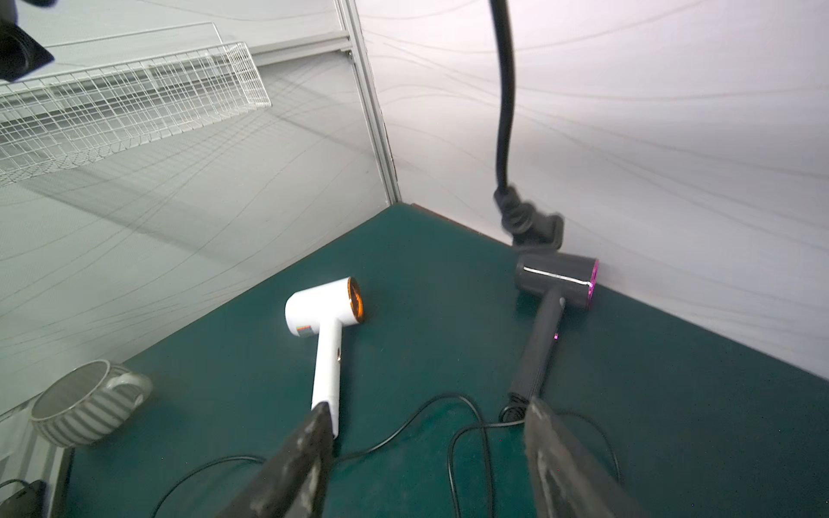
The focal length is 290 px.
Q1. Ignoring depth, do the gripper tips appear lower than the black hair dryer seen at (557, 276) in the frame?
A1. Yes

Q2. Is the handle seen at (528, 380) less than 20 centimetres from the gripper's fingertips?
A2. No

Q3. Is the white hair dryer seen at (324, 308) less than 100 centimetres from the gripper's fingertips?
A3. Yes

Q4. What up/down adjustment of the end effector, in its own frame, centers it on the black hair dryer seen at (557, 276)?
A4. Down by 14.2 centimetres

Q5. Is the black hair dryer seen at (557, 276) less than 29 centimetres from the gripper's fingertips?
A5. No

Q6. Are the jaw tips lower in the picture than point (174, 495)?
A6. No

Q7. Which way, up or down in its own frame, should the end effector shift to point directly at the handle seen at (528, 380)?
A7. Down

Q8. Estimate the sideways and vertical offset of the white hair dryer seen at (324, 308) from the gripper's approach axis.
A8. Left by 16.9 centimetres, then down by 20.3 centimetres

